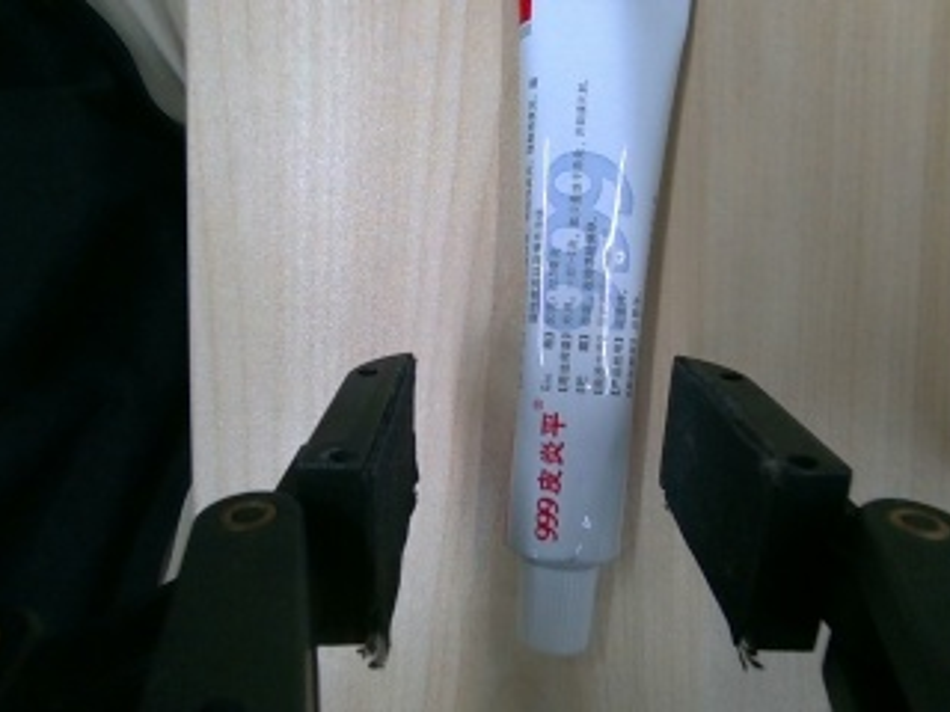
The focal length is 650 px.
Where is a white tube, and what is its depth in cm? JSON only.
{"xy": [601, 45], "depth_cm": 11.5}
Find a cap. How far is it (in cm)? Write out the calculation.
Pixel: (559, 588)
Edge pixels: (554, 654), (560, 571)
Size in the image = √((560 − 554)² + (654 − 571)²) = 83 px
Real size ≈ 1.6 cm
Distance from the camera = focal length × real size / size in the image = 650 × 1.6 / 83 = 12.5 cm
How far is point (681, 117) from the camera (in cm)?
12.7
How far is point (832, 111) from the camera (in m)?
0.125
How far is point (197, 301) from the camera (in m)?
0.137
